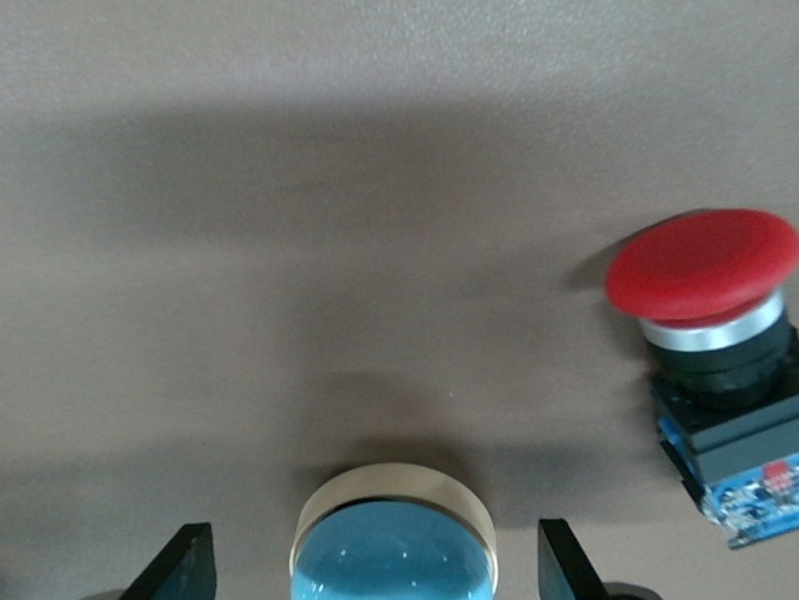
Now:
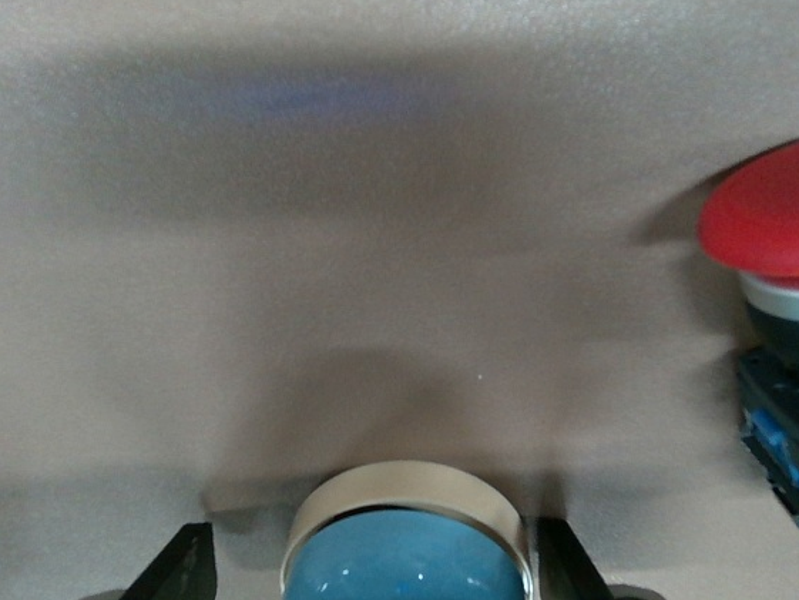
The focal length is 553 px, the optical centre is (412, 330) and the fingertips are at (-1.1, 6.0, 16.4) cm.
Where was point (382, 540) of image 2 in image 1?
[374, 526]
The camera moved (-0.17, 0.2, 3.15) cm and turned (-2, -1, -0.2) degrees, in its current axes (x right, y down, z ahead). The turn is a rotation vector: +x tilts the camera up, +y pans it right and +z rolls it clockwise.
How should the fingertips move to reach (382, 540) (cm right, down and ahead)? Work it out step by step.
Same point in image 1: (374, 526)
Lens distortion: small
Corrected for the turn = (374, 526) rotated by (2, 1, 0.2) degrees = (383, 504)
Disparity in y = 504 - 540 = -36 px
Pixels from centre = 504 - 330 = 174 px
Depth = (focal length * move down - pixels from centre * move ahead) / disparity = (553 * 0.2 - 174 * 3.15) / (-36) = (110.6 - 548.1) / (-36) = -437.5 / (-36) = 12.2 cm
Right of the camera = (x - centre x) * depth / focal length = (382 - 412) * 12.2 / 553 = -0.7 cm
Down from the camera = (y - centre y) * depth / focal length = (540 - 330) * 12.2 / 553 = 4.6 cm
From the fingertips = (right, down, depth) - fingertips = (-0.7, 4.6, 12.2) - (-1.1, 6.0, 16.4) = (0.4, -1.4, -4.2) cm
Is that point where the fingertips would close? no
